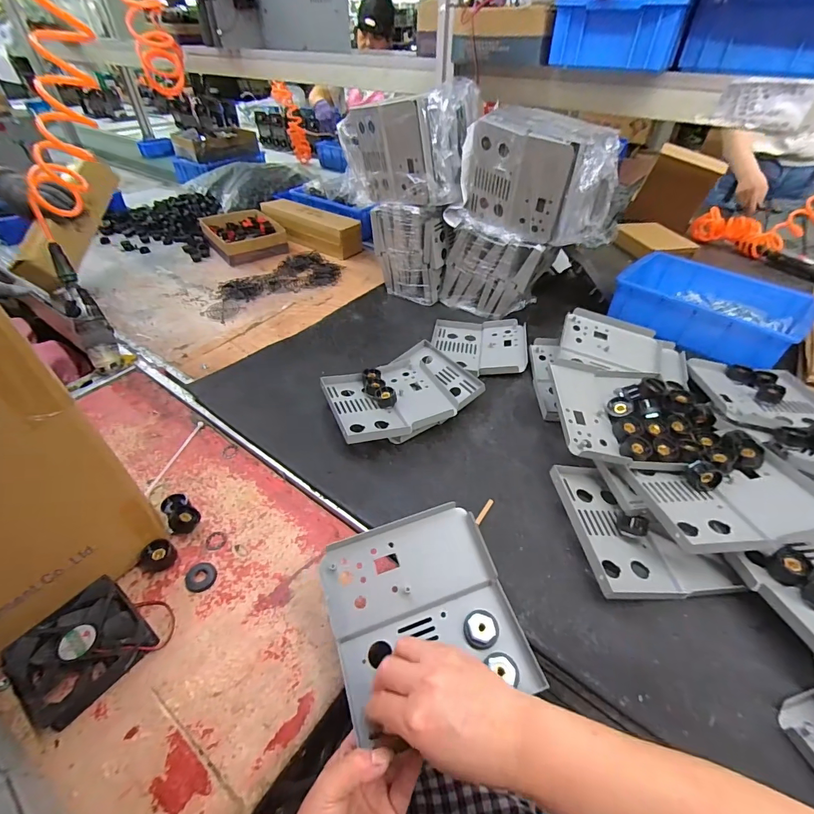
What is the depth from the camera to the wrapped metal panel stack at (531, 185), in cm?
70.0
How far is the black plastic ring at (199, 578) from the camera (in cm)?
44.9
